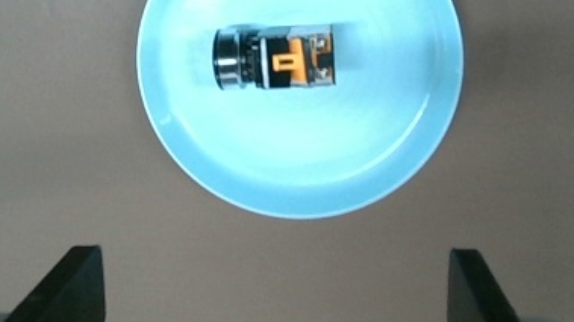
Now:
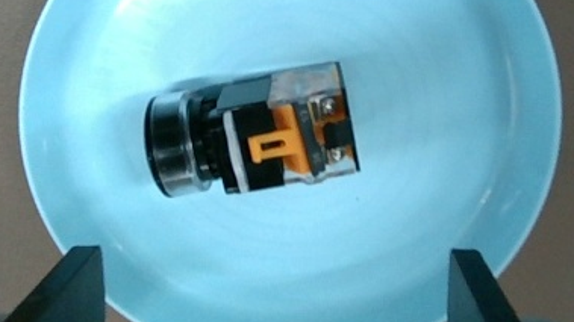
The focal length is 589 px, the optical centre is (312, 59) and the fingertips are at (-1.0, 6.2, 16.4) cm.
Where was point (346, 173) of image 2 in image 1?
[327, 84]
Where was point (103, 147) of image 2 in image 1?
[183, 59]
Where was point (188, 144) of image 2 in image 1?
[237, 58]
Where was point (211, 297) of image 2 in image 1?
[237, 161]
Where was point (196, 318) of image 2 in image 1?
[227, 172]
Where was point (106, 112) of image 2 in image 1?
[188, 37]
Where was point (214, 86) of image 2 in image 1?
[255, 29]
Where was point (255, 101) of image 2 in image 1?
[279, 36]
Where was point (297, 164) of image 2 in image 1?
[299, 75]
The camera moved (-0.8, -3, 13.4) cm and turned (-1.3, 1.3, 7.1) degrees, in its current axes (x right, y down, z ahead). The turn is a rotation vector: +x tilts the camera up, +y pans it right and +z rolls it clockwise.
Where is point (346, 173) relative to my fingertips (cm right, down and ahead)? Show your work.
In image 1: (327, 84)
Lens distortion: small
With the camera's turn undone = (327, 84) rotated by (1.3, -1.3, -7.1) degrees = (316, 69)
Disparity in y = 69 - 173 = -104 px
Pixels from centre = 69 - 59 = 10 px
Depth = (focal length * move down - pixels from centre * move ahead) / disparity = (589 * (-3) - 10 * 13.4) / (-104) = (-1767 - 134) / (-104) = -1901 / (-104) = 18.3 cm
Right of the camera = (x - centre x) * depth / focal length = (346 - 312) * 18.3 / 589 = 1.1 cm
Down from the camera = (y - centre y) * depth / focal length = (173 - 59) * 18.3 / 589 = 3.5 cm
From the fingertips = (right, down, depth) - fingertips = (1.1, 3.5, 18.3) - (-1.0, 6.2, 16.4) = (2.1, -2.7, 1.9) cm
Would the fingertips close on that exact spot? no
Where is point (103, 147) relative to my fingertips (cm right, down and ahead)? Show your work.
In image 1: (183, 59)
Lens distortion: small
With the camera's turn undone = (183, 59) rotated by (1.3, -1.3, -7.1) degrees = (169, 62)
Disparity in y = 62 - 147 = -85 px
Pixels from centre = 62 - 59 = 3 px
Depth = (focal length * move down - pixels from centre * move ahead) / disparity = (589 * (-3) - 3 * 13.4) / (-85) = (-1767 - 40.2) / (-85) = -1807.2 / (-85) = 21.3 cm
Right of the camera = (x - centre x) * depth / focal length = (103 - 312) * 21.3 / 589 = -7.6 cm
Down from the camera = (y - centre y) * depth / focal length = (147 - 59) * 21.3 / 589 = 3.2 cm
From the fingertips = (right, down, depth) - fingertips = (-7.6, 3.2, 21.3) - (-1.0, 6.2, 16.4) = (-6.6, -3.0, 4.9) cm
Would the fingertips close on that exact spot? no
